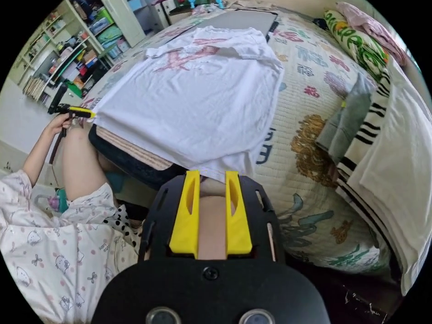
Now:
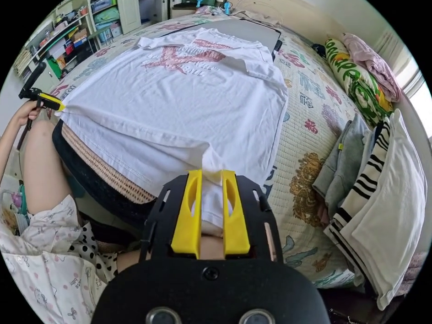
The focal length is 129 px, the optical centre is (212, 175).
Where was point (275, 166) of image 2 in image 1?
[274, 128]
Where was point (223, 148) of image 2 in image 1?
[221, 118]
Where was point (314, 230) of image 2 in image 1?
[326, 191]
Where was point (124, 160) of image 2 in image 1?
[148, 140]
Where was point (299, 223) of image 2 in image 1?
[305, 180]
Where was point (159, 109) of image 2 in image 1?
[171, 100]
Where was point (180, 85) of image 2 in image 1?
[185, 79]
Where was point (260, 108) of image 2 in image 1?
[255, 83]
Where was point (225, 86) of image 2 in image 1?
[221, 72]
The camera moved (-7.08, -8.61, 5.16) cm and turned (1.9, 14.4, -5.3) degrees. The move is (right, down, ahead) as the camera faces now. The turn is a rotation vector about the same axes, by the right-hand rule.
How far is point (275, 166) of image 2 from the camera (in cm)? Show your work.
Match in image 1: (274, 128)
Lens distortion: too large to triangulate
Depth: about 32.3 cm
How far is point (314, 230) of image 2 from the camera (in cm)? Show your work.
Match in image 1: (326, 191)
Lens distortion: too large to triangulate
Depth: about 28.8 cm
